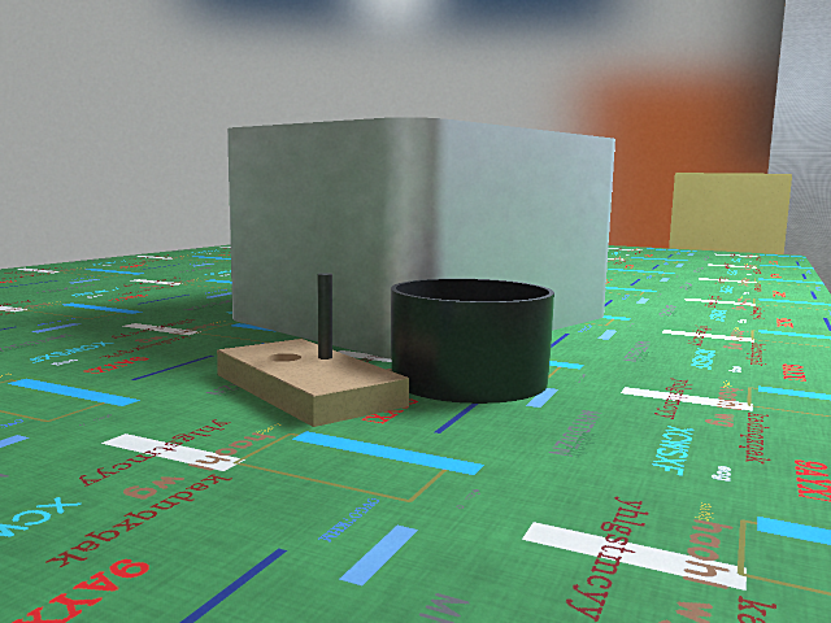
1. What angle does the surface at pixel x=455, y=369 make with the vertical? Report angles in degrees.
1 deg
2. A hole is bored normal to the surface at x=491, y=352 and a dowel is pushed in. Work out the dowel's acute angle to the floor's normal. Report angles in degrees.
89 deg
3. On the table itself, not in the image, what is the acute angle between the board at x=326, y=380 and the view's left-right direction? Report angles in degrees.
52 deg
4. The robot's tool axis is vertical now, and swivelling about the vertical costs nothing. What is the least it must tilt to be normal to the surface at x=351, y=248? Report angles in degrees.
90 deg
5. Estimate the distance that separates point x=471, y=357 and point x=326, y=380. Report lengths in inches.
2.9 in
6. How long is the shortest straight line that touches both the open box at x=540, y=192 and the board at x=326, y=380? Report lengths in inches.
1.7 in
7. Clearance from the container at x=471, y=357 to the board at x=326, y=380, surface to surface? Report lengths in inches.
0.5 in
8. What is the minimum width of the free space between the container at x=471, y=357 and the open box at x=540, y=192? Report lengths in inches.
0.2 in
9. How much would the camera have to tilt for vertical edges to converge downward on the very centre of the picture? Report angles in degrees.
80 deg
